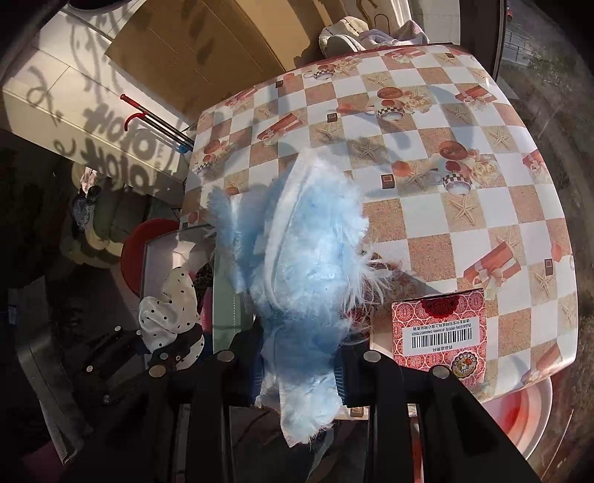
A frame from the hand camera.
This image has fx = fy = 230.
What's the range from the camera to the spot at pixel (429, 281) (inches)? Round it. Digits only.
11

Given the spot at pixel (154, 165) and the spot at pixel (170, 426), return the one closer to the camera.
spot at pixel (170, 426)

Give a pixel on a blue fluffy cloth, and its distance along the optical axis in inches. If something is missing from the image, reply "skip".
(301, 260), 3 inches

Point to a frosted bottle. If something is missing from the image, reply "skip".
skip

